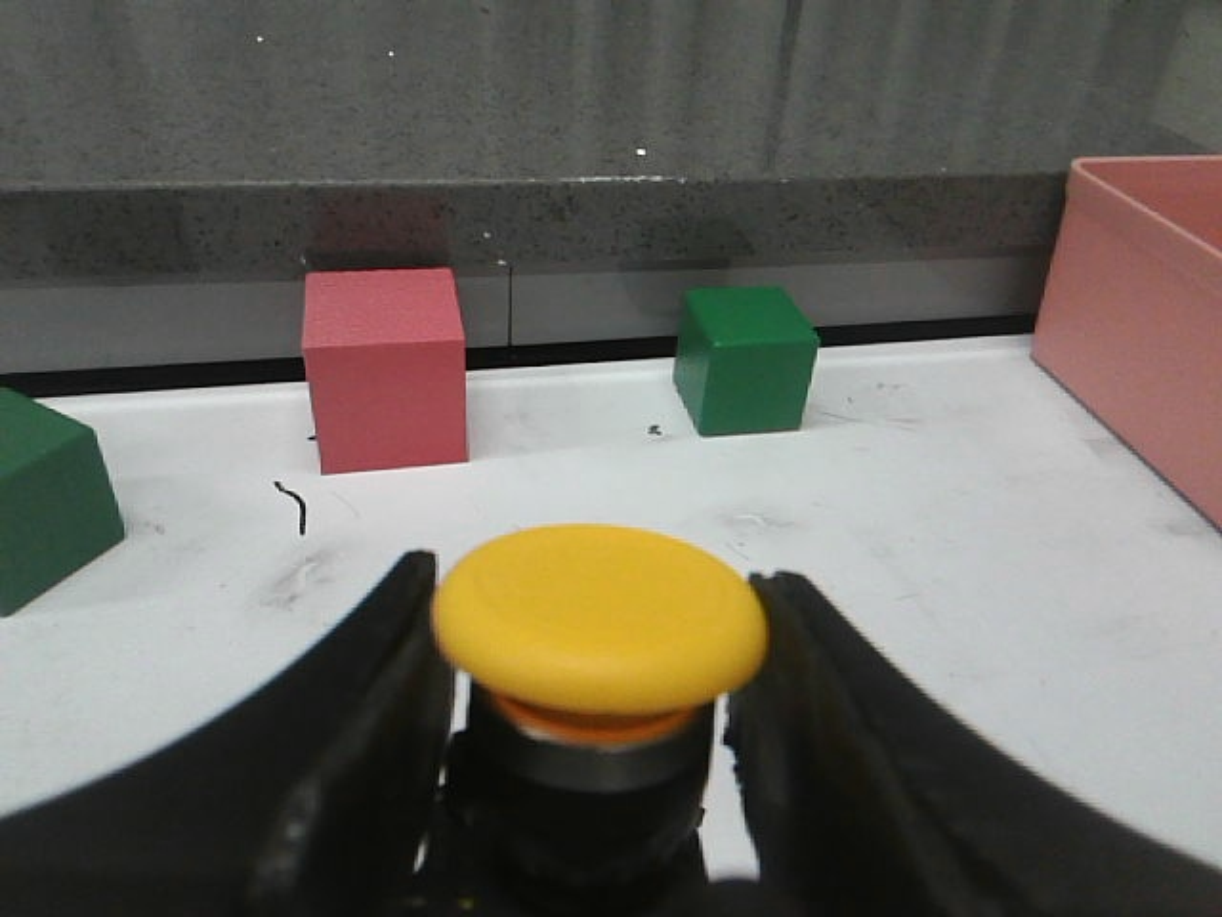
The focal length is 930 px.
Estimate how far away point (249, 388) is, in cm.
42.3
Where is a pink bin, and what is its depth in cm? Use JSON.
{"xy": [1131, 314], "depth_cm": 41.4}
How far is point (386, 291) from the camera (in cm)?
38.4
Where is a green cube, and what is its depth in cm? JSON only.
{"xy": [745, 362], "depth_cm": 39.8}
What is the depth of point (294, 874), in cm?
6.4
